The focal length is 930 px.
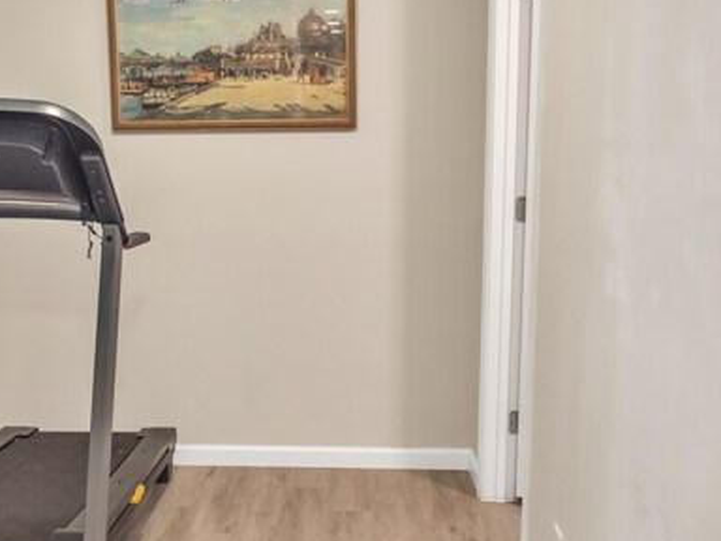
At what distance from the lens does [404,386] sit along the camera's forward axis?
3939 millimetres

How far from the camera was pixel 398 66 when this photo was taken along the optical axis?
3765 millimetres

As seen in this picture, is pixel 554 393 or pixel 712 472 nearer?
pixel 712 472

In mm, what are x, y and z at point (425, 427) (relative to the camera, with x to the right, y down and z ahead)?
(272, 665, 3960)

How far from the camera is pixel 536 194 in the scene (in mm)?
2555

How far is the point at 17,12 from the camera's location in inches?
147

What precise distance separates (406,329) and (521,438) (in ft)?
2.16

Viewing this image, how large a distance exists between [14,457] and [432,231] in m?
1.86

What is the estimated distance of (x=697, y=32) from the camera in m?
1.43

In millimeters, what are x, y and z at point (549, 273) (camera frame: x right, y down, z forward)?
(483, 8, 2435)

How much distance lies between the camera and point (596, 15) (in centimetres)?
201

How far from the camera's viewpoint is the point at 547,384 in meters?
2.45

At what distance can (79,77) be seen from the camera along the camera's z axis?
12.3 feet

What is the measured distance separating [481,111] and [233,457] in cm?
177

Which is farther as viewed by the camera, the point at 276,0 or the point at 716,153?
the point at 276,0

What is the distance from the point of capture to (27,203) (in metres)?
2.40

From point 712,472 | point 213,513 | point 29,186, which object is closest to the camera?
point 712,472

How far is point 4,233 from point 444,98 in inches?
75.0

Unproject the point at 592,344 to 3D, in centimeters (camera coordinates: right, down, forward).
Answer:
(50, 16, 204)

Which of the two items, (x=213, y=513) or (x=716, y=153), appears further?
(x=213, y=513)

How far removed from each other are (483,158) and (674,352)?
233cm

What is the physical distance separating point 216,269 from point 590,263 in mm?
2130

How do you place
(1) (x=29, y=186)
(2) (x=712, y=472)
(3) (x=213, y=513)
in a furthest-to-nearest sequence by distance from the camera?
(3) (x=213, y=513) → (1) (x=29, y=186) → (2) (x=712, y=472)
